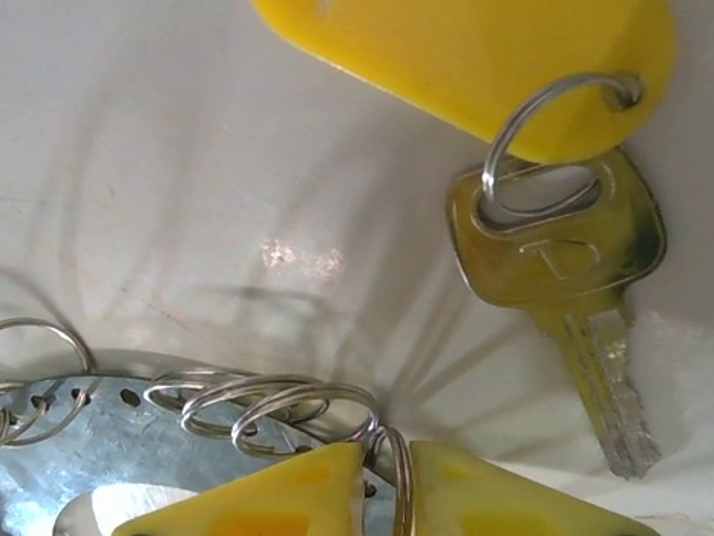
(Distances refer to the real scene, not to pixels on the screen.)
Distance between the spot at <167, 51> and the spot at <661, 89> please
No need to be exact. 0.06 metres
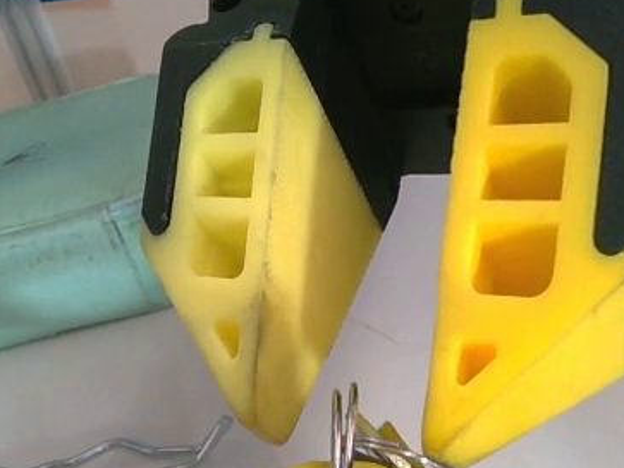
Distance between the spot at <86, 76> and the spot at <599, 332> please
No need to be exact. 0.85 metres
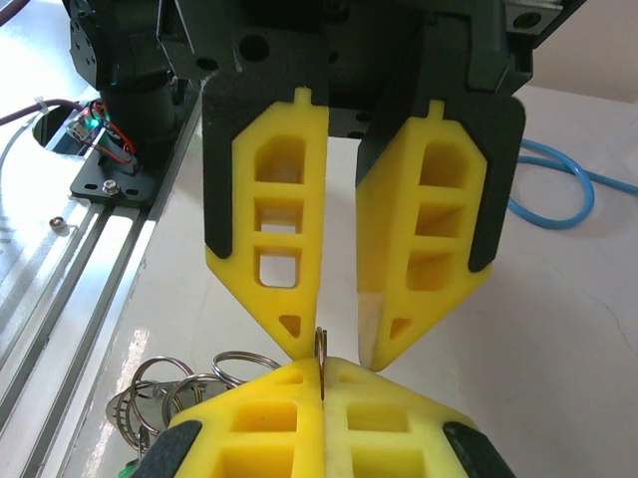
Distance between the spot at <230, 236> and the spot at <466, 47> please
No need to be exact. 0.06 metres
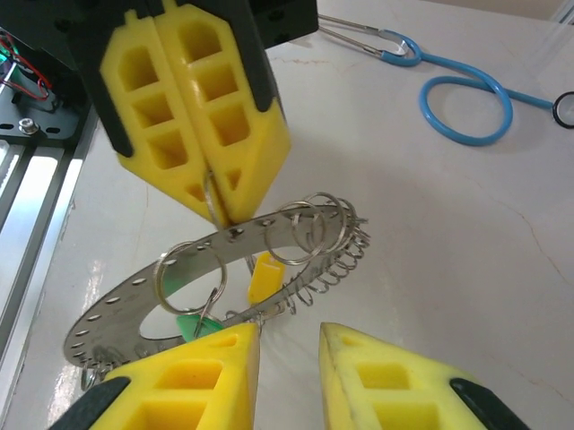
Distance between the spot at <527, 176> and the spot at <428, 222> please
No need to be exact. 0.15 metres
